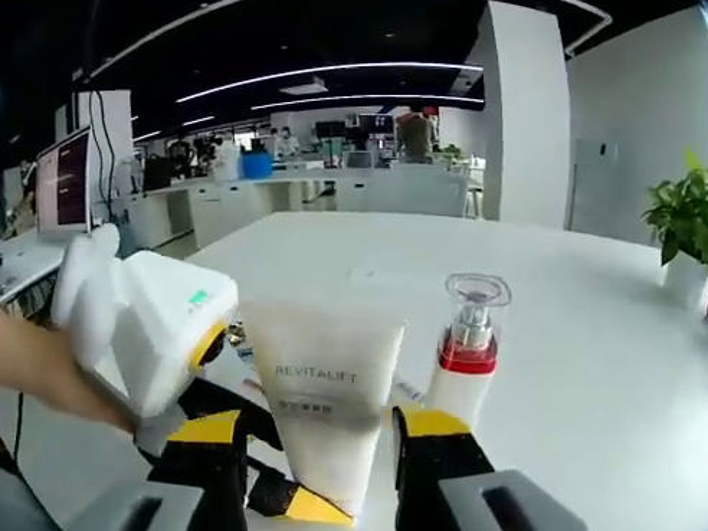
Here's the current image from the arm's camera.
The upright white REVITALIFT squeeze tube near (323, 403) has a depth from the camera of 0.1 m.
Of the spot at pixel (511, 233) and the spot at pixel (433, 390), the one in front from the camera's view is the spot at pixel (433, 390).
In this photo, of the spot at pixel (131, 193) and the spot at pixel (501, 117), the one closer to the camera is the spot at pixel (501, 117).
Comparing how far the spot at pixel (508, 160) and the spot at pixel (406, 138) are from the camera, the nearer is the spot at pixel (508, 160).
The distance from the spot at pixel (131, 193) to the upright white REVITALIFT squeeze tube near (323, 403) is 4.0 m.
Between the spot at pixel (508, 160) and the spot at pixel (406, 138), the distance is 1.8 m.
